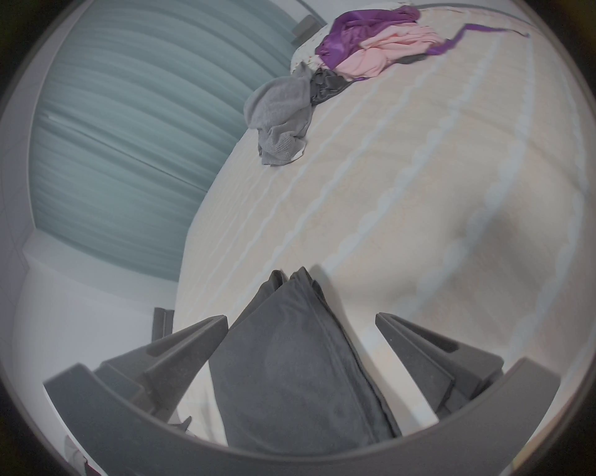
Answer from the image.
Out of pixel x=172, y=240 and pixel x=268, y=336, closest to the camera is pixel x=268, y=336.
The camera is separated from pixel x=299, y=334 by 14.4 cm.
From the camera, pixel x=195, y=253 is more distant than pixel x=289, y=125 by 41.6 cm.
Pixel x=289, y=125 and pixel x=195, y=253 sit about 69.1 cm from each other.
